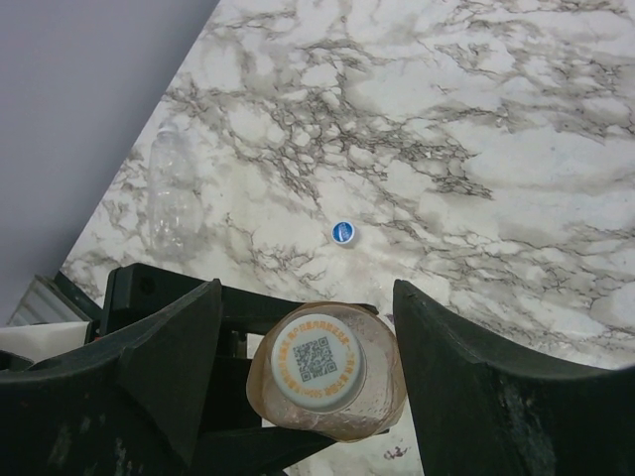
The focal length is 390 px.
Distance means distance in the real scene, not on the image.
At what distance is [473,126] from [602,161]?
0.136 meters

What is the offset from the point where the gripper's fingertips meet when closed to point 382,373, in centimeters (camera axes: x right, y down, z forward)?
(3.1, 3.5, 1.0)

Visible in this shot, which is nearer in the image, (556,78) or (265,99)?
(556,78)

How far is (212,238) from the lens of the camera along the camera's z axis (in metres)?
0.547

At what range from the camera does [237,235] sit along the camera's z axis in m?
0.533

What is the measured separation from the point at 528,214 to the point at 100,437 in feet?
1.416

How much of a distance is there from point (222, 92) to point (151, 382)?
1.959 feet

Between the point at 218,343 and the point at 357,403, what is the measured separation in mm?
97

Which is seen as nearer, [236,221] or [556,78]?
[556,78]

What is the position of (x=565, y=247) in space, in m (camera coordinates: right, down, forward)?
(0.247, 0.007, 0.389)

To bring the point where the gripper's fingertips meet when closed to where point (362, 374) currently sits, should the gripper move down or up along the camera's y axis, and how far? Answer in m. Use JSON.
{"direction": "down", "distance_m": 0.022}

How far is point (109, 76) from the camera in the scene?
0.616m

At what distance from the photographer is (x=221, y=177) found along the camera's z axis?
569 mm

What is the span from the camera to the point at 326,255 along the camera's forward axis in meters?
0.479

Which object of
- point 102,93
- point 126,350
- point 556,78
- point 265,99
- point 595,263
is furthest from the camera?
point 102,93

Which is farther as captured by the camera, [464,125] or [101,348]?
[464,125]

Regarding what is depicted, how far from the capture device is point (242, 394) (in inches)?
8.25

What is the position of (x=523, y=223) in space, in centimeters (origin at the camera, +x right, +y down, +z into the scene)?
(21.4, -1.8, 40.8)

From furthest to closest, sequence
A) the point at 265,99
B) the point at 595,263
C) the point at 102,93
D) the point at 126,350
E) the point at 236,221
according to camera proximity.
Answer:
1. the point at 102,93
2. the point at 265,99
3. the point at 236,221
4. the point at 595,263
5. the point at 126,350

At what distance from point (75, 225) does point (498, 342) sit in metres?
0.748

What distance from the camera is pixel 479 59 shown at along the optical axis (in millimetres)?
472

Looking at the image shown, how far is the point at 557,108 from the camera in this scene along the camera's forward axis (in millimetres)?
425

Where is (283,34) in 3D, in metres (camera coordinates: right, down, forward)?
(-0.058, -0.319, 0.597)

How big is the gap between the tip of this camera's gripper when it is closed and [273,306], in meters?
0.053

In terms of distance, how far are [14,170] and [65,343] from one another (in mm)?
551

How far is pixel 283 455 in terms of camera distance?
0.168 metres

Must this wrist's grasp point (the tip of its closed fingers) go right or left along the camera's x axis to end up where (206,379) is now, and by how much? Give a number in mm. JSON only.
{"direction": "left", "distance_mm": 32}
